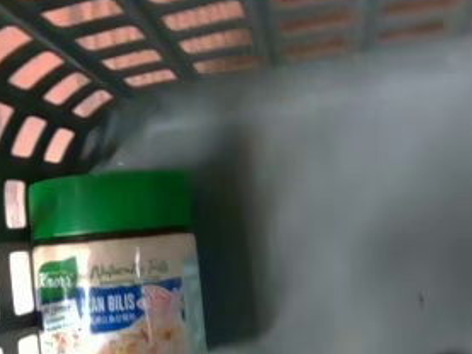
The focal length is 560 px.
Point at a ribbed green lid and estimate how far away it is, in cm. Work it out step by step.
Position in the image: (92, 205)
Opposite edges: (29, 211), (188, 195)
Apparent size = sqrt((188 - 29)^2 + (211 - 195)^2) = 160 px
Actual size: about 6.2 cm
Depth = focal length * actual size / apparent size = 560 * 6.2 / 160 = 21.7 cm
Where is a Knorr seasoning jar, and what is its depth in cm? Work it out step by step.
Position in the image: (115, 247)
Opposite edges: (37, 293), (198, 278)
Apparent size = sqrt((198 - 37)^2 + (293 - 278)^2) = 162 px
Actual size: about 6.1 cm
Depth = focal length * actual size / apparent size = 560 * 6.1 / 162 = 21.1 cm
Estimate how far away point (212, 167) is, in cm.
25.4
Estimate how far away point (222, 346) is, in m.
0.251
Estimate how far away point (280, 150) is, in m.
0.246
